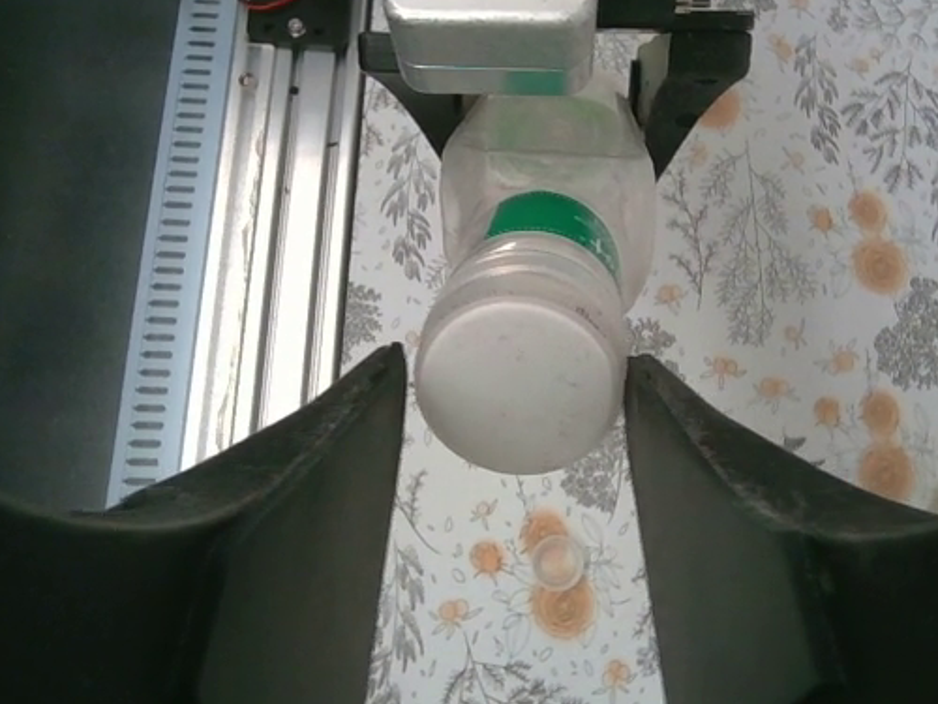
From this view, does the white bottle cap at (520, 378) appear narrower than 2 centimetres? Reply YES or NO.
NO.
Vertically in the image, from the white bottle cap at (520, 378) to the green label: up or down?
Up.
